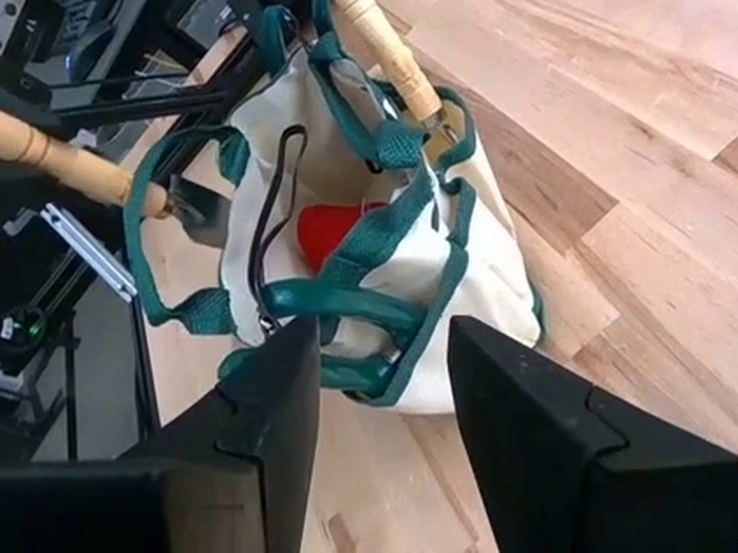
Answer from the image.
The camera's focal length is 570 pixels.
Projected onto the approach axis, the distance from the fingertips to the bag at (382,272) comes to 12.0 cm.
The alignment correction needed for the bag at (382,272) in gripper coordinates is 0.7 cm right and 4.0 cm down.
